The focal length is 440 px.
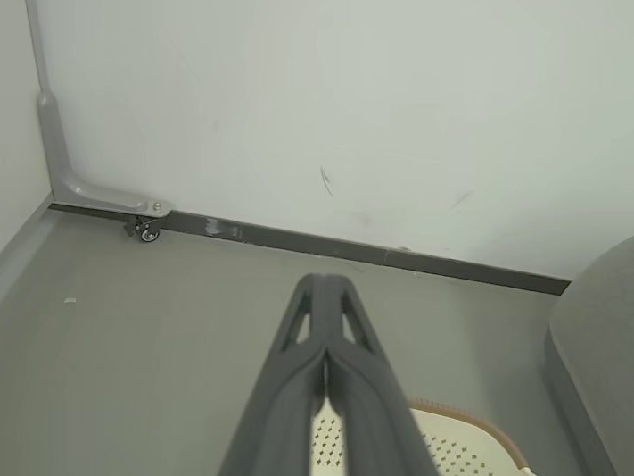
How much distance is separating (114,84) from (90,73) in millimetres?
41

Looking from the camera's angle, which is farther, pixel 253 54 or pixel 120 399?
pixel 253 54

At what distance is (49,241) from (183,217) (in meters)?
0.246

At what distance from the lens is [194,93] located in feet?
2.467

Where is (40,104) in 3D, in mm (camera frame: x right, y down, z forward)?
(-455, -221, 726)

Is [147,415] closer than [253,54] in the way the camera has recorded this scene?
Yes

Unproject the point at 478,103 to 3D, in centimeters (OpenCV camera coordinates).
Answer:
(27.8, -23.1, 73.9)

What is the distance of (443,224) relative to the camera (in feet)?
2.936

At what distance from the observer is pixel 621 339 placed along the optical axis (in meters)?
0.565

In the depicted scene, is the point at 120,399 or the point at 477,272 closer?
the point at 120,399

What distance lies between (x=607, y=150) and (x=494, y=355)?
1.438 feet

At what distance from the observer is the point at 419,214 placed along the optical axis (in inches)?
34.78

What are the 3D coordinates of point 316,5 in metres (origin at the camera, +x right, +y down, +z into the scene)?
(-0.001, -0.352, 0.667)

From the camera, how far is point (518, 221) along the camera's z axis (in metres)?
0.882

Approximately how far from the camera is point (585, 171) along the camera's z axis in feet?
2.647

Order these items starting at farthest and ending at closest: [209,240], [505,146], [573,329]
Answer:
[209,240] > [505,146] > [573,329]

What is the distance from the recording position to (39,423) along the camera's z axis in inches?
22.23

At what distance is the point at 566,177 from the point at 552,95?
0.580ft

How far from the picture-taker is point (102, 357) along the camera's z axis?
658 millimetres

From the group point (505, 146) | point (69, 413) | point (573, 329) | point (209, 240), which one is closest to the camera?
point (69, 413)

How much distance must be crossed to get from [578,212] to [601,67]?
294mm

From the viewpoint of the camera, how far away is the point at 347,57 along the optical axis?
27.92 inches

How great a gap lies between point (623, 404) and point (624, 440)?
4.6 centimetres
